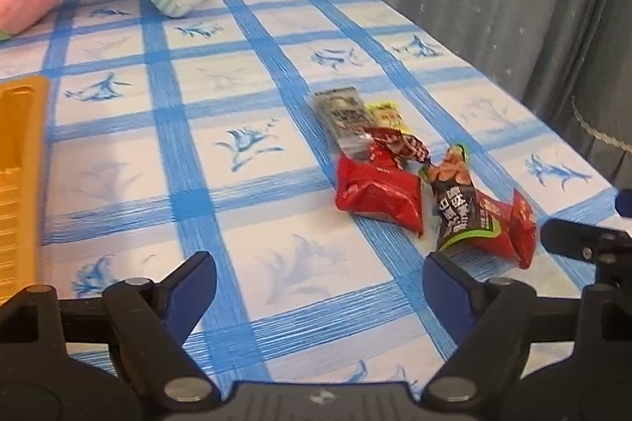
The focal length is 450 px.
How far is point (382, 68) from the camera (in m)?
0.473
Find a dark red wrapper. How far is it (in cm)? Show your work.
Pixel: (385, 194)
Edges: (337, 178), (421, 205)
Apparent size = √((421 - 337)² + (205 - 178)²) = 88 px
Physical size ≈ 5.9 cm
Distance = focal length · physical size / apparent size = 450 · 5.9 / 88 = 30.2 cm
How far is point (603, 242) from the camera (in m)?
0.179
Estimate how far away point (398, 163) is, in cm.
32.8
